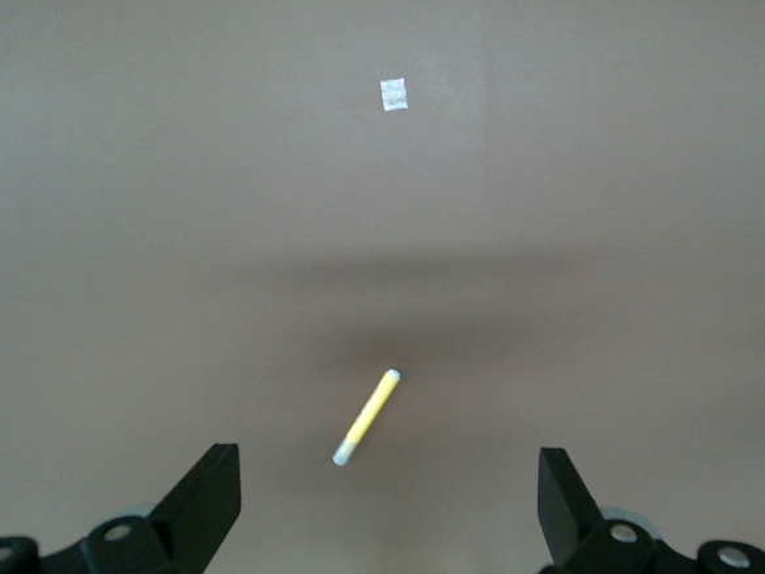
* **the yellow pen seen at x=366, y=416 depth (from camera):** 22.6 inches
* **required lateral move for the yellow pen seen at x=366, y=416:** Left
